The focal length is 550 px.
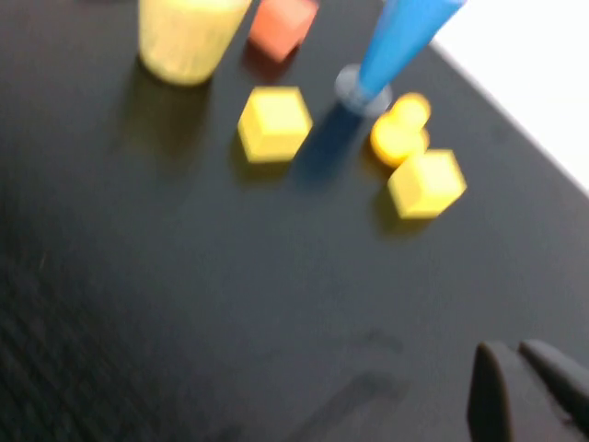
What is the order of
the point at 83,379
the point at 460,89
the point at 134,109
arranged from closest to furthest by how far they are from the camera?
the point at 83,379, the point at 134,109, the point at 460,89

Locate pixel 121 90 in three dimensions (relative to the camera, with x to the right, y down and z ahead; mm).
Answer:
(-112, -93, 379)

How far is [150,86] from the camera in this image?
1.278 feet

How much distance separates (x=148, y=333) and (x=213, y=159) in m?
0.129

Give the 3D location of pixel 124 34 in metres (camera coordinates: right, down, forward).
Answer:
(-0.117, -0.139, 0.402)

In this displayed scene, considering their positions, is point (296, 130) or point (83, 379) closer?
point (83, 379)

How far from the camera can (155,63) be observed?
0.391 metres

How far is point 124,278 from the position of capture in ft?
1.054

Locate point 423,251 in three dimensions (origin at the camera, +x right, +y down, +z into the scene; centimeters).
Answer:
(10.2, 1.8, 41.5)

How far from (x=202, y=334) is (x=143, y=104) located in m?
0.164

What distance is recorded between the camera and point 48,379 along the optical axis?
283mm

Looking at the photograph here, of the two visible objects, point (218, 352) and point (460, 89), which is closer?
point (218, 352)

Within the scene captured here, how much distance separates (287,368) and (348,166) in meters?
0.168

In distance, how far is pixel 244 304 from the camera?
1.121 ft

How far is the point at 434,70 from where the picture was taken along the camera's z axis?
1.722 feet

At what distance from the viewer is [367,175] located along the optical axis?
1.411 ft

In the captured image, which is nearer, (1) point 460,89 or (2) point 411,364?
(2) point 411,364

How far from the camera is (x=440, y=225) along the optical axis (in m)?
0.435

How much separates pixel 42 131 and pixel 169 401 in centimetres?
18.1

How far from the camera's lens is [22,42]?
366 millimetres

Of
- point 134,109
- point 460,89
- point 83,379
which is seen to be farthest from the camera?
point 460,89

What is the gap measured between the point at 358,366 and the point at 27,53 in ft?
0.962

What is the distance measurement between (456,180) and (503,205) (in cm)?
7.6
